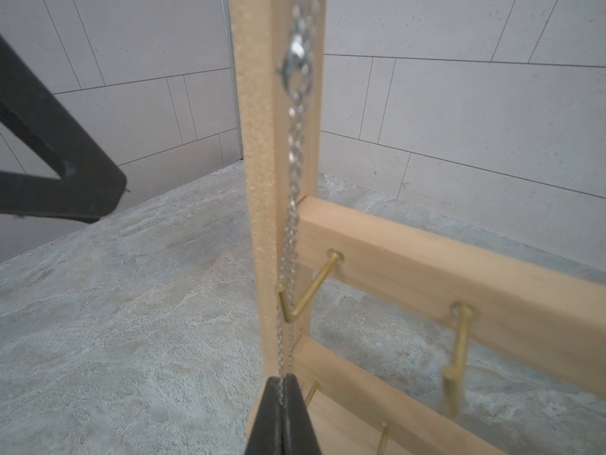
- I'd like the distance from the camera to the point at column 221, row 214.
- Roughly 433 mm
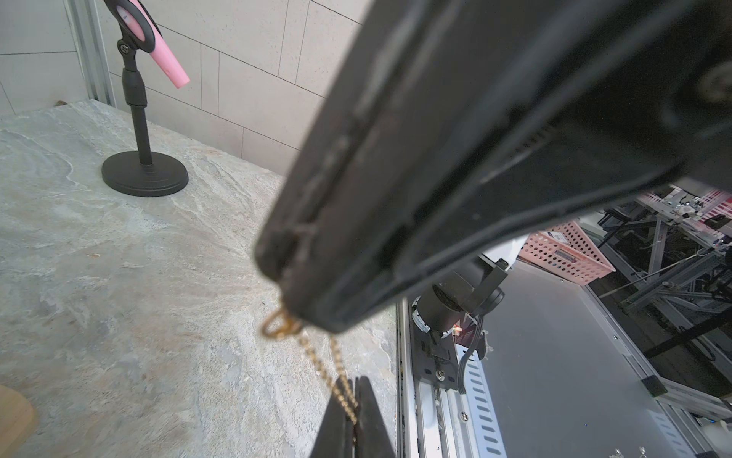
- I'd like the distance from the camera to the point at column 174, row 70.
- Roughly 341 mm
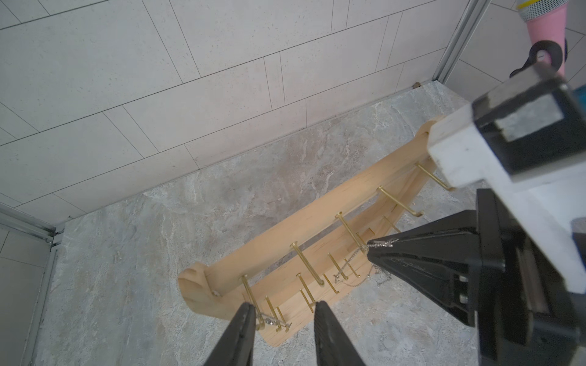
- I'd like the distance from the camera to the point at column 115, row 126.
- Roughly 417 mm
